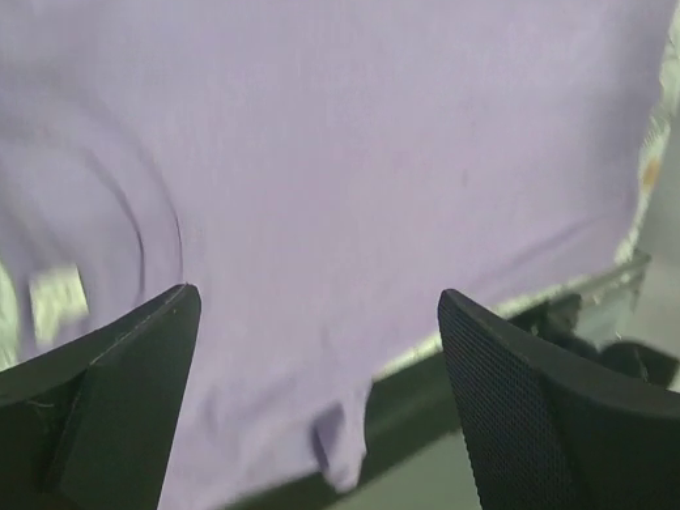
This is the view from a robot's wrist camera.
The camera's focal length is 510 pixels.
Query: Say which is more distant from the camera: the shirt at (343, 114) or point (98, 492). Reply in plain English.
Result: Of the pair the shirt at (343, 114) and point (98, 492), the one farther out is the shirt at (343, 114).
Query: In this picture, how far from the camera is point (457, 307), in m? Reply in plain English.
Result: Point (457, 307) has a depth from the camera of 0.131m.
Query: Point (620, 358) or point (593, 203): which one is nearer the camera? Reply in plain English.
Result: Checking point (620, 358) against point (593, 203), the one with less depth is point (620, 358).
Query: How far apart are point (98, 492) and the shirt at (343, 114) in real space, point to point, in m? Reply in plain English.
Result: Going straight from point (98, 492) to the shirt at (343, 114) covers 0.260m.
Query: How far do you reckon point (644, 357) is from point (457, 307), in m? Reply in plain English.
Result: The 3D distance between point (644, 357) and point (457, 307) comes to 0.447m.
